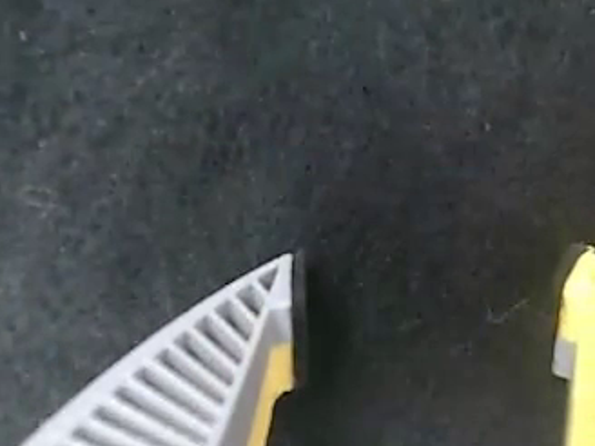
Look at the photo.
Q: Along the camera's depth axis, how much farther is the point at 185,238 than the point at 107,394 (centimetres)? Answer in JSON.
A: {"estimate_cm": 3.8}
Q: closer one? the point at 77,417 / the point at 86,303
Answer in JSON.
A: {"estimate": "point at 77,417"}
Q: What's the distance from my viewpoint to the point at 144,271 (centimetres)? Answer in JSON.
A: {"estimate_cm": 14.1}
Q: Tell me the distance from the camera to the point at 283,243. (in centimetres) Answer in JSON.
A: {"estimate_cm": 14.0}
